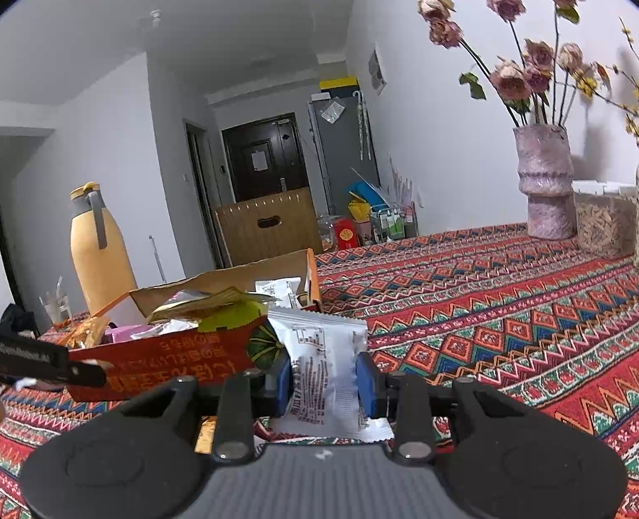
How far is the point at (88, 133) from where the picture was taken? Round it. The camera is 2.4 metres from the point at (88, 133).
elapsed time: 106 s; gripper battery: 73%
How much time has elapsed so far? So far, 106 s have elapsed.
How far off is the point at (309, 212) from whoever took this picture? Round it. Close to 1.3 metres.
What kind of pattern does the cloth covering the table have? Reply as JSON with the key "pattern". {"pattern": "colourful geometric shapes and zigzags in bands"}
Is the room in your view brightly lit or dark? Brightly lit
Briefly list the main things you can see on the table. Open box of packets, white sachet, yellow flask, flower vase, clear container
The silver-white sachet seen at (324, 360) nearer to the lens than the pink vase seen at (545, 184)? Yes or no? yes
